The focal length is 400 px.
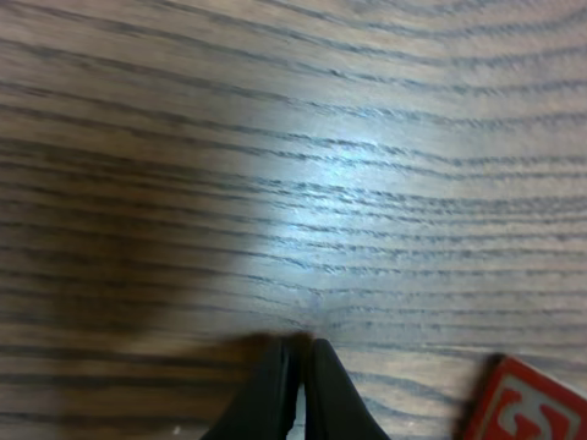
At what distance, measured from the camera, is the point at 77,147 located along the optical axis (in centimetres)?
8.6

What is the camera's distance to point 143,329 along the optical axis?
91 millimetres

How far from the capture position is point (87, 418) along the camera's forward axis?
90 millimetres

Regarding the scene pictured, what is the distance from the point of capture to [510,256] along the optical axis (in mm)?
108

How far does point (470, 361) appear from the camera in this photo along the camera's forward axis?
10.7cm

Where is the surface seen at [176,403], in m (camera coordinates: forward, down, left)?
(0.093, 0.044, 0.028)

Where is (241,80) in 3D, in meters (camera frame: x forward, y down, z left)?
(0.092, -0.033, 0.012)

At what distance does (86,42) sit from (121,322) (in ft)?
0.21

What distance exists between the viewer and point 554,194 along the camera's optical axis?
0.11 m

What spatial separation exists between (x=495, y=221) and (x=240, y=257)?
0.07 m

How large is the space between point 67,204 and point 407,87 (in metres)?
0.09

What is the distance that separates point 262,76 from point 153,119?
27 millimetres

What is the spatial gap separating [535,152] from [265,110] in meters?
0.07

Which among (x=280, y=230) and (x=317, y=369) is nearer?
(x=317, y=369)

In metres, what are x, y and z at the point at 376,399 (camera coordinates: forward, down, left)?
(0.103, 0.046, -0.021)

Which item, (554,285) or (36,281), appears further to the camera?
(554,285)

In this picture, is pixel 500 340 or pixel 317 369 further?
pixel 500 340

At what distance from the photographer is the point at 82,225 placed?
0.09 metres

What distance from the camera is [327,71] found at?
0.10 meters

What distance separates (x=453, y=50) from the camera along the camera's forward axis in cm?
10.2
